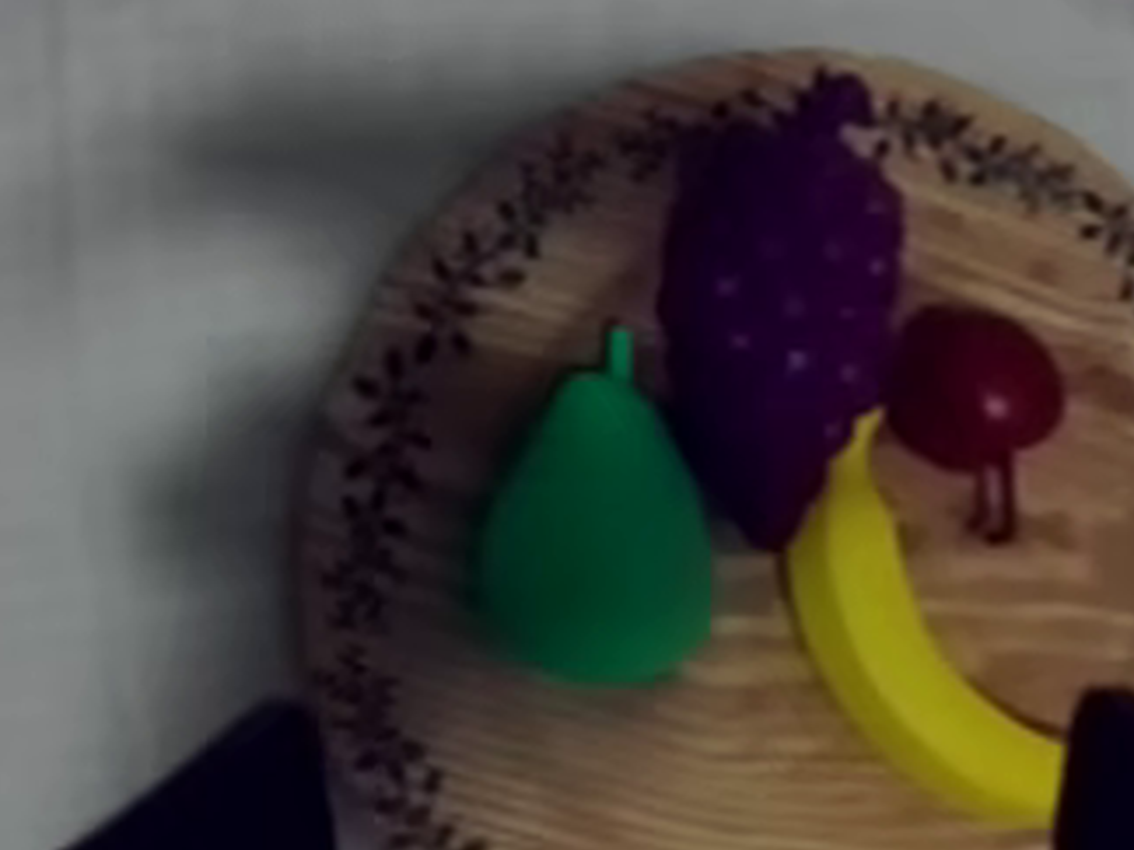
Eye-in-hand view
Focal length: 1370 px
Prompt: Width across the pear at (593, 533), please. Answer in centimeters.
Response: Around 6.0cm

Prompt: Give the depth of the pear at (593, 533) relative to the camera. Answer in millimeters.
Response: Around 334mm

